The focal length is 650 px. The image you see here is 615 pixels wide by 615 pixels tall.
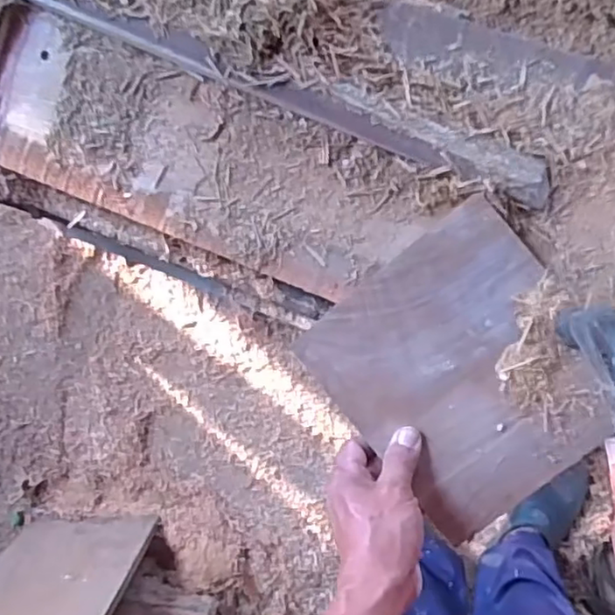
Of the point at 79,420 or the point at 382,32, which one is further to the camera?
the point at 79,420

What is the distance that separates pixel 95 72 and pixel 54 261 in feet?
2.520

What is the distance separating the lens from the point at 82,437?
4.157 ft

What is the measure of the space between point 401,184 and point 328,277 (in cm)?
9.0

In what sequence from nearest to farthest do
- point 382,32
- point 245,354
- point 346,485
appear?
1. point 346,485
2. point 382,32
3. point 245,354

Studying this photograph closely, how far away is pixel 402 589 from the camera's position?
419 millimetres

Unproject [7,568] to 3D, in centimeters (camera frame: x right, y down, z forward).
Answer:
(-53.5, 46.4, 113.6)

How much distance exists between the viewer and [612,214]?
0.489 metres

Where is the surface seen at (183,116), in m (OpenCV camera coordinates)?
(-0.099, -0.151, 0.532)

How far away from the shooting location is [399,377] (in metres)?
0.494

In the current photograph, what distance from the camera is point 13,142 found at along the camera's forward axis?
0.545 metres

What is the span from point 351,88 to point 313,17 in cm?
5.7

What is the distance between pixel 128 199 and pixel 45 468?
91.5cm

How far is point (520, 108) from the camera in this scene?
49.7 centimetres

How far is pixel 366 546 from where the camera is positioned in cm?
42.7

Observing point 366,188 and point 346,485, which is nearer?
point 346,485

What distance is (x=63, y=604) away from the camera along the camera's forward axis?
980 mm

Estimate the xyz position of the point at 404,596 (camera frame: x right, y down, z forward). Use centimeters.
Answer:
(6.4, 19.0, 42.1)

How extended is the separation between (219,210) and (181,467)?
2.700 ft

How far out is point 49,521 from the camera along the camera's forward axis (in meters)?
1.222

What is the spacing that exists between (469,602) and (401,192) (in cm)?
78.7

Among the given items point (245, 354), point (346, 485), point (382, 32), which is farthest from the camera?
point (245, 354)

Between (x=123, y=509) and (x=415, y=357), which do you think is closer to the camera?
(x=415, y=357)
